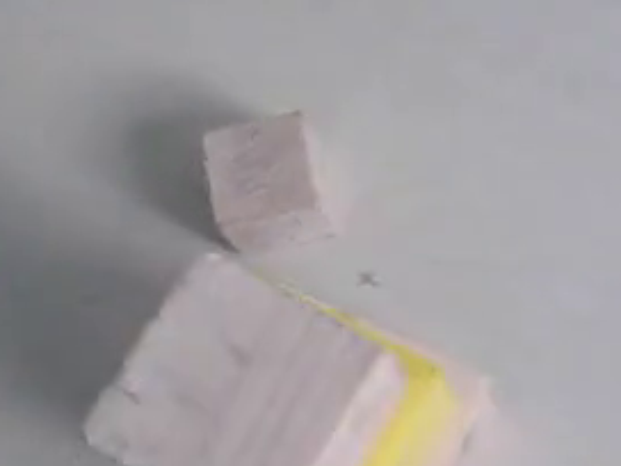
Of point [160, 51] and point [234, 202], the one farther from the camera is point [160, 51].
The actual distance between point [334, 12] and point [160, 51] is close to 0.076 metres.
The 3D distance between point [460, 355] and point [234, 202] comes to 0.104 metres.
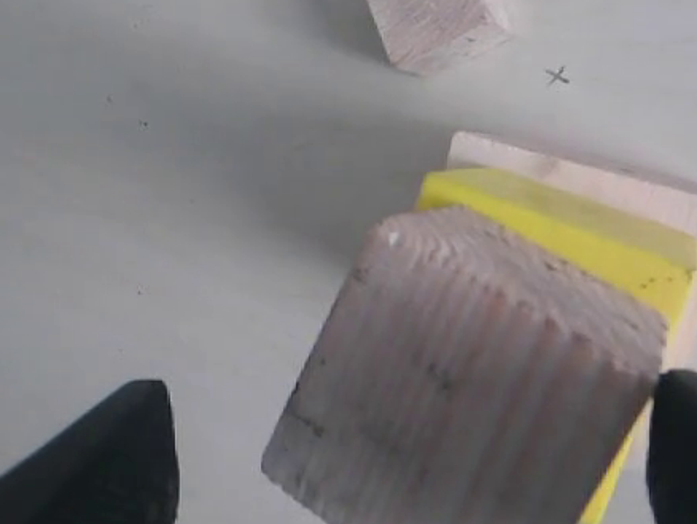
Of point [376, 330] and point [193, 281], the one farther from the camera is point [193, 281].
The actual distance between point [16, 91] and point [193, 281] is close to 0.135 metres.
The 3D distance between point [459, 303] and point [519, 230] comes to 0.046 metres.
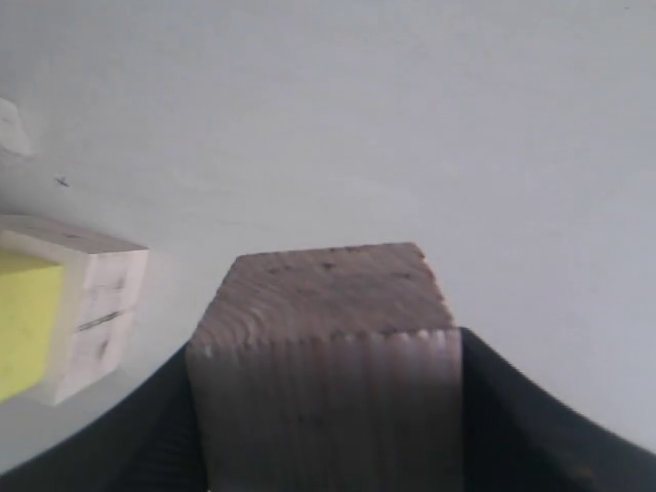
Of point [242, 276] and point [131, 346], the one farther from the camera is point [131, 346].
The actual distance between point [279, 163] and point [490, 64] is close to 0.152 metres.
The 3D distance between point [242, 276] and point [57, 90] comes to 0.289 metres.
